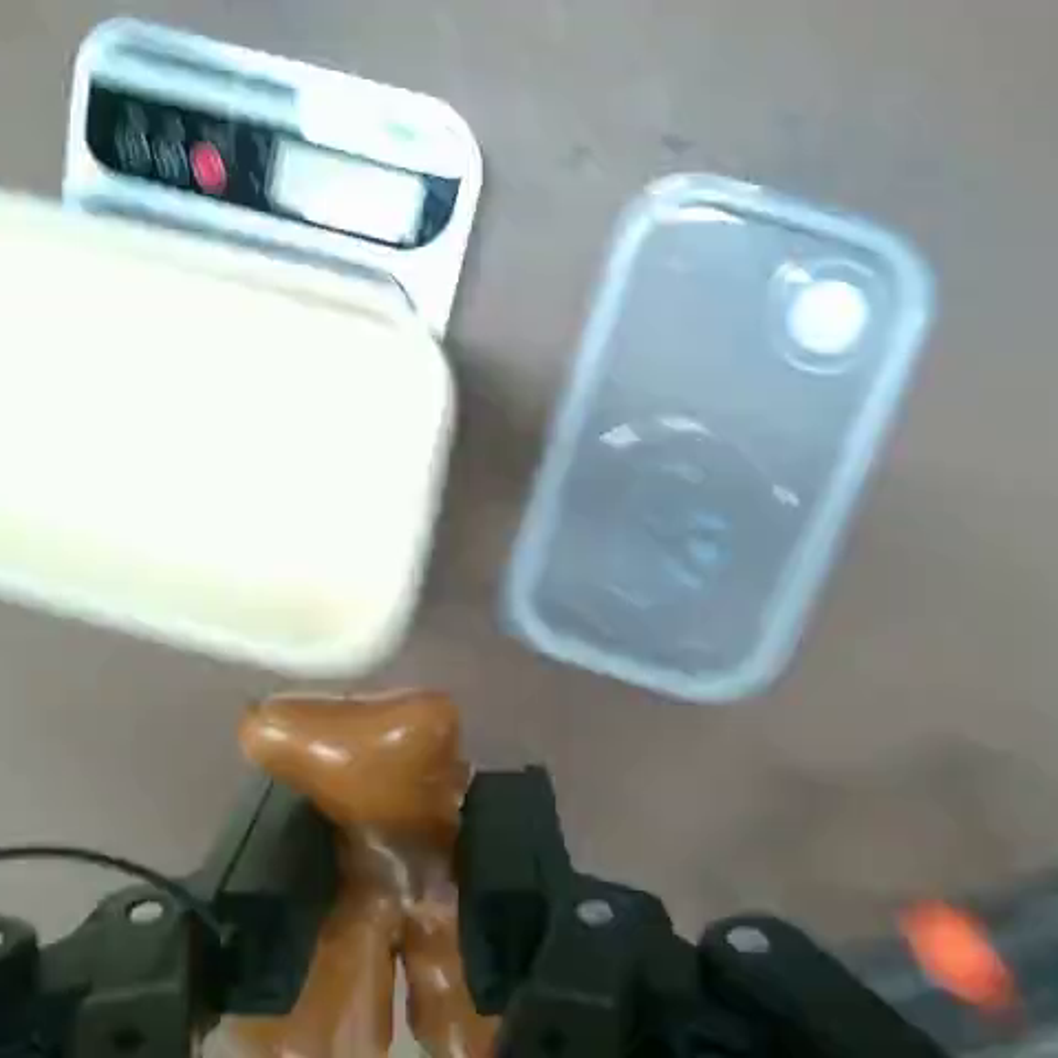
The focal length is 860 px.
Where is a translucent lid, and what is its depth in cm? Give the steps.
Location: (754, 329)
Edge pixels: (639, 682), (797, 200)
Size in the image = √((797 − 639)² + (682 − 200)²) = 507 px
Real size ≈ 19.3 cm
Depth = focal length × real size ÷ size in the image = 860 × 19.3 ÷ 507 = 32.7 cm
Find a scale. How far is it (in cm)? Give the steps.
Location: (197, 133)
Edge pixels: (73, 88), (470, 229)
Size in the image = √((470 − 73)² + (229 − 88)²) = 421 px
Real size ≈ 15.1 cm
Depth = focal length × real size ÷ size in the image = 860 × 15.1 ÷ 421 = 30.8 cm
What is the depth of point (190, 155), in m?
0.304
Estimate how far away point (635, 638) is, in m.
0.352
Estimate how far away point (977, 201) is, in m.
0.292
